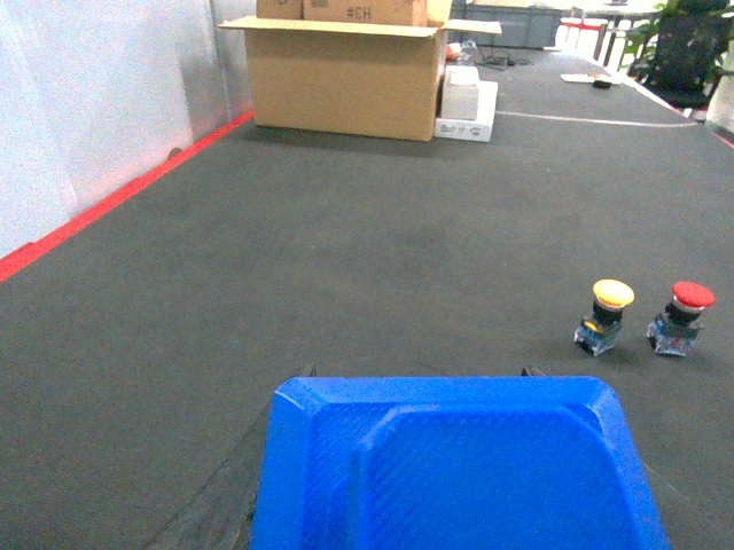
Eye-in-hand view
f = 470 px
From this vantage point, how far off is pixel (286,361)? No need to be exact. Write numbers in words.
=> Forty-nine centimetres
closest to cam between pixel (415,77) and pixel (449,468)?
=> Pixel (449,468)
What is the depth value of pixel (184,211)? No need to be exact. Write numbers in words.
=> Seventy-nine centimetres
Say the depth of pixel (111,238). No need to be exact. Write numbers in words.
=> Seventy centimetres
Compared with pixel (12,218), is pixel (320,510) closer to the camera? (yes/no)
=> Yes
